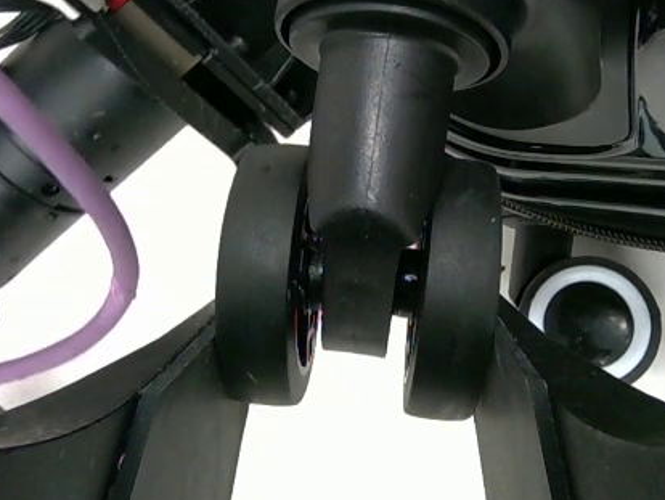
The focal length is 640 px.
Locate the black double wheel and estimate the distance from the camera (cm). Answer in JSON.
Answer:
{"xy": [357, 278], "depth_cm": 11.4}

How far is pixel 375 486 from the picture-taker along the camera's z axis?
32.4cm

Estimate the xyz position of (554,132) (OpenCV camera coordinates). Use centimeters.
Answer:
(5.3, -2.8, 14.6)

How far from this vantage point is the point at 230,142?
21.2 cm

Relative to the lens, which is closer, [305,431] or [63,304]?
[305,431]

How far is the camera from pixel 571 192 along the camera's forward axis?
0.575ft

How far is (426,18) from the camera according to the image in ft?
0.312

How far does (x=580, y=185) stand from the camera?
0.559 feet

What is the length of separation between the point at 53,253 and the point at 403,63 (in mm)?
416

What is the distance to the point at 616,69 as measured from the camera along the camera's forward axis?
0.383 feet

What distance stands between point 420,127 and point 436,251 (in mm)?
22

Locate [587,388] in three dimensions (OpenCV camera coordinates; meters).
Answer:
(0.034, 0.018, 0.083)

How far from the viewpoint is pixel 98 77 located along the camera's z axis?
195mm

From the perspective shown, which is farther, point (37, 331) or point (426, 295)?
point (37, 331)

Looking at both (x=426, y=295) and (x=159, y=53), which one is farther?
(x=159, y=53)

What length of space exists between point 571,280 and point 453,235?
157mm

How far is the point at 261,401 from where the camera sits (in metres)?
0.125

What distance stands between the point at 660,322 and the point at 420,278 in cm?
17.8
